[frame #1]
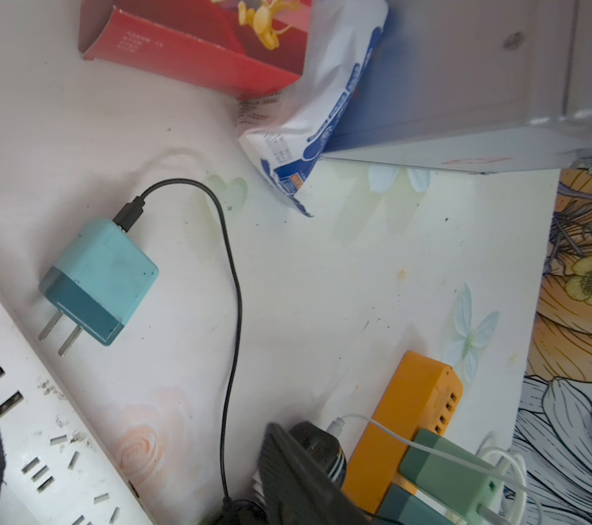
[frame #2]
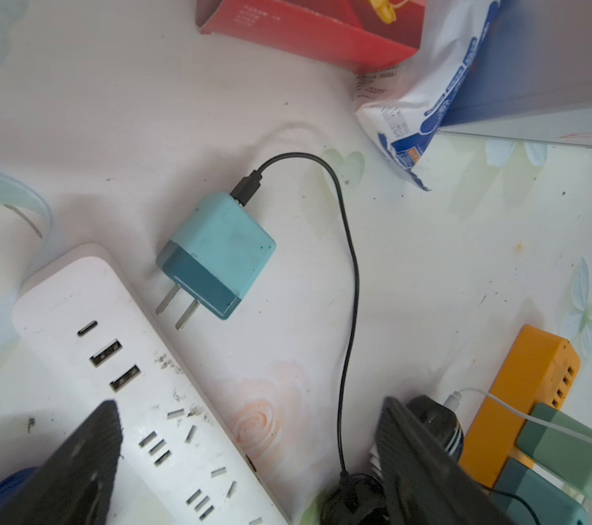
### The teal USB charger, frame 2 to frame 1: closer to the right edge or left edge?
Left edge.

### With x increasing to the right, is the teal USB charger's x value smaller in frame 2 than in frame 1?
No.

